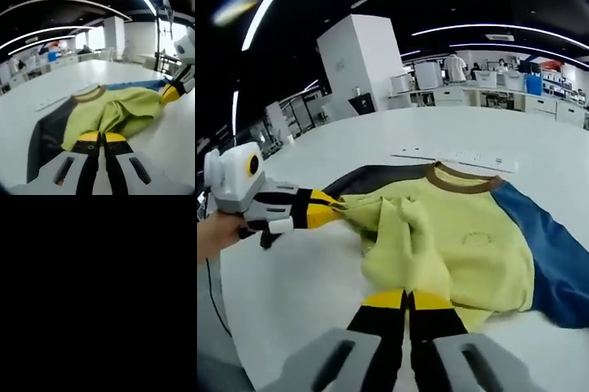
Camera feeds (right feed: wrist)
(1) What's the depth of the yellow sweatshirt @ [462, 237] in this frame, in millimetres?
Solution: 189 mm.
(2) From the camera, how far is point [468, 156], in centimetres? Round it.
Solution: 34 cm.
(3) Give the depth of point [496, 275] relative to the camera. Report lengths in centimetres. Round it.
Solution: 13 cm.
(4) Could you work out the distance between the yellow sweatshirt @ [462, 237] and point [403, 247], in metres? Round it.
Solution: 0.09 m.
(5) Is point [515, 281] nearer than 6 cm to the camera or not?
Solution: Nope.
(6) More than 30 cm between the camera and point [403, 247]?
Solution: Nope.
